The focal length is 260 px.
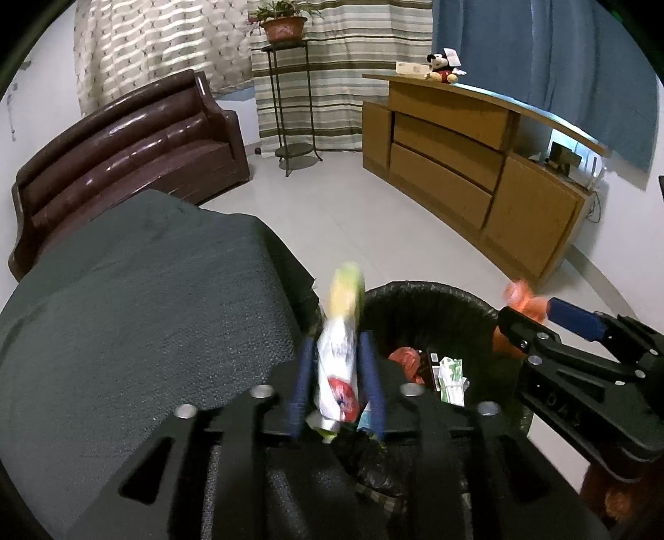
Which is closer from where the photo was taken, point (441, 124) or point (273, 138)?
point (441, 124)

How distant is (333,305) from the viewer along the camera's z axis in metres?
0.121

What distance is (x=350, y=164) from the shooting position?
1667 mm

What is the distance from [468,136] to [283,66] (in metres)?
1.388

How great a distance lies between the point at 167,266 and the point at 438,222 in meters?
1.205

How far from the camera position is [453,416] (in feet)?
0.228

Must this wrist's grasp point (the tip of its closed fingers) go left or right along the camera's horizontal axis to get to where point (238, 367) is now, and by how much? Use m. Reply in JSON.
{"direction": "left", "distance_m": 0.053}

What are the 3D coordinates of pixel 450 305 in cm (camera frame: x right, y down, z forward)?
(14.0, 3.3, 29.2)

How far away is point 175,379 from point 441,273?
38.29 inches

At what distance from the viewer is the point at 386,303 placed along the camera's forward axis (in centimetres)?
29.2

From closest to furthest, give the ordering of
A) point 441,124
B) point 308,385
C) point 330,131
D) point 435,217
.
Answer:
point 308,385
point 441,124
point 435,217
point 330,131

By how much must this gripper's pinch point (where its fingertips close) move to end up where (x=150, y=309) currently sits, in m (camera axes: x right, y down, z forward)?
(-0.140, -0.012, 0.023)

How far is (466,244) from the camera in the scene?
3.440 feet

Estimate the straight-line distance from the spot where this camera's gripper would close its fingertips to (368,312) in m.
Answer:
0.159

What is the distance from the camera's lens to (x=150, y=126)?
1228mm

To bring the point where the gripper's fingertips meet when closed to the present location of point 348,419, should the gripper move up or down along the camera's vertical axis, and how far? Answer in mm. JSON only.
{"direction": "down", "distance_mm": 21}

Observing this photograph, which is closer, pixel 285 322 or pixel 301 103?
pixel 285 322

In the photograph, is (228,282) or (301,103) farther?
(301,103)

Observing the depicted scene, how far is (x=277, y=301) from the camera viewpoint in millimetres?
156

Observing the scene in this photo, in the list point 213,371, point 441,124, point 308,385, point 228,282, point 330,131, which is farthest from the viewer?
point 330,131

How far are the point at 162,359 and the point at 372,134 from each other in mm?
1520

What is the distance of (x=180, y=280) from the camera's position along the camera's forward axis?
0.567 ft

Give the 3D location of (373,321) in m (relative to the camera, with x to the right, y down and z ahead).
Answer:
(0.043, 0.050, 0.296)

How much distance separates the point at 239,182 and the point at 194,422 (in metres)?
1.800

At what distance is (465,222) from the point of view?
101.3 centimetres

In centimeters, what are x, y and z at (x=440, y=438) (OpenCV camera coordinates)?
(2.9, 4.4, 5.6)

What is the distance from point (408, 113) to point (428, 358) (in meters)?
1.112
